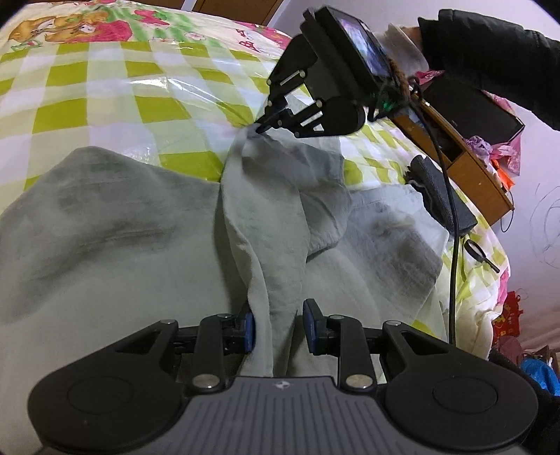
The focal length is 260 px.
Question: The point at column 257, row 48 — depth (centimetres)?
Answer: 53.8cm

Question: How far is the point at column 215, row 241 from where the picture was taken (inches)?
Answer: 6.7in

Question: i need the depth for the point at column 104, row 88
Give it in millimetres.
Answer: 200mm

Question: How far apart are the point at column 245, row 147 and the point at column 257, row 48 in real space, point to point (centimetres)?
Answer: 50.8cm

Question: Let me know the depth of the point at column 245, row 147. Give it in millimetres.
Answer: 246mm

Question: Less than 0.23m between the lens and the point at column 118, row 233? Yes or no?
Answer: Yes

